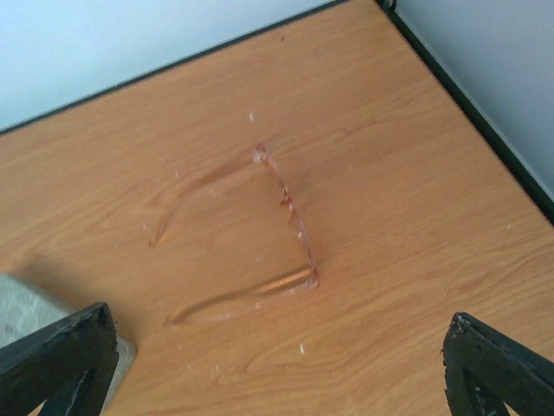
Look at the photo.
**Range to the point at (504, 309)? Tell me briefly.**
About 273 mm from the camera.

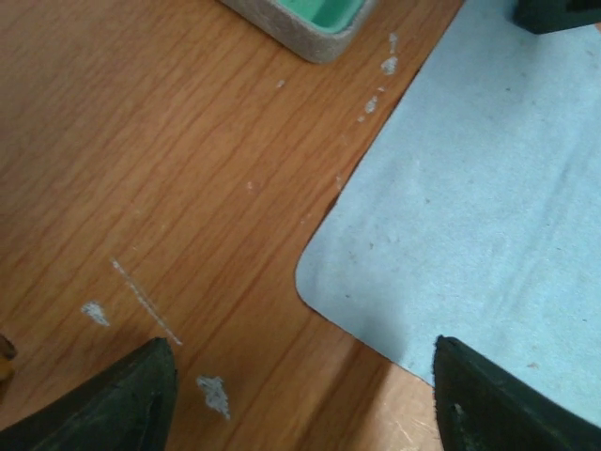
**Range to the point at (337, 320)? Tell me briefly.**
About 107 mm from the camera.

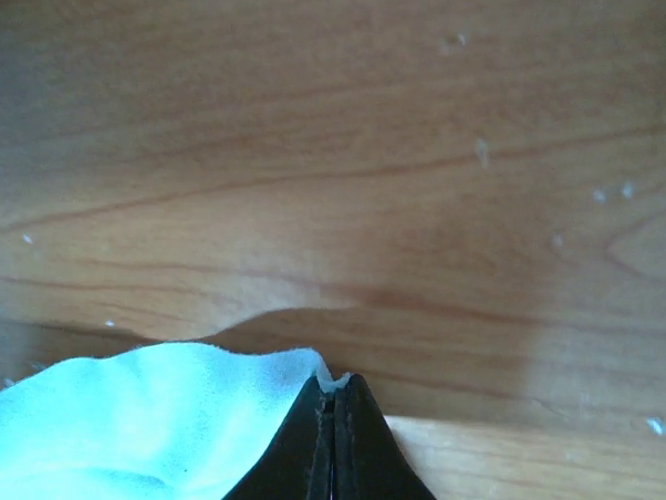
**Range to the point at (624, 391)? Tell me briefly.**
About 84 mm from the camera.

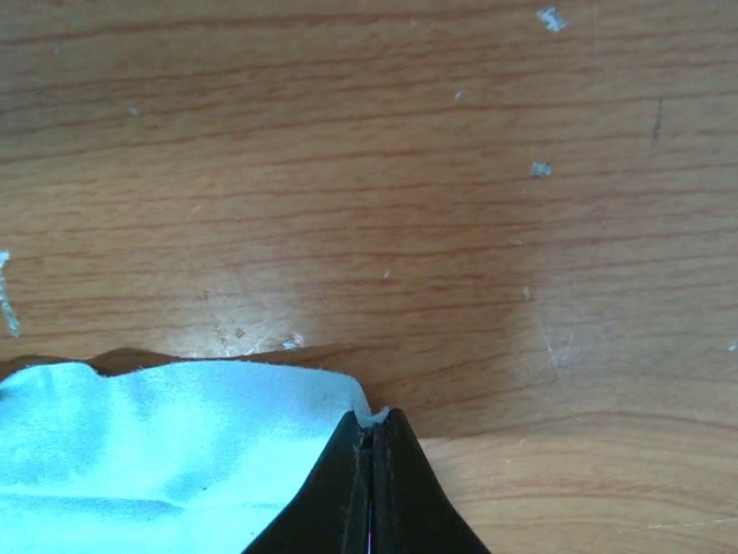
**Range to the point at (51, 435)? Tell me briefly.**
About 109 mm from the camera.

